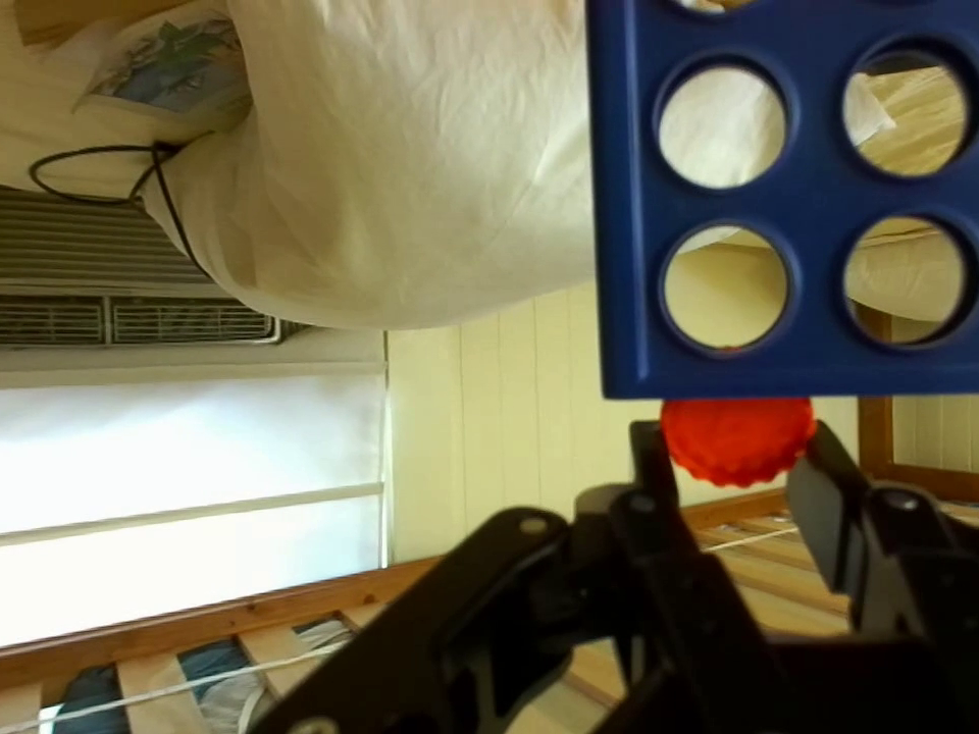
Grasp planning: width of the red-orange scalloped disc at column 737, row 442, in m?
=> 0.018 meters
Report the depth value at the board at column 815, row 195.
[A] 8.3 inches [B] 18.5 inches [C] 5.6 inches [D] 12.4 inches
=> C
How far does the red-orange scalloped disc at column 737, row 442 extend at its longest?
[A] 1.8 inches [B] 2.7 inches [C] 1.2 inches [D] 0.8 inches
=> C
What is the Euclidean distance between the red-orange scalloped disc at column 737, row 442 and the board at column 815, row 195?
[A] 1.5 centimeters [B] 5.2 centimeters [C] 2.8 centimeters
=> B
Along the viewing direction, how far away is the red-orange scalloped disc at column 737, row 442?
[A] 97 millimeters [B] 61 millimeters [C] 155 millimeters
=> C
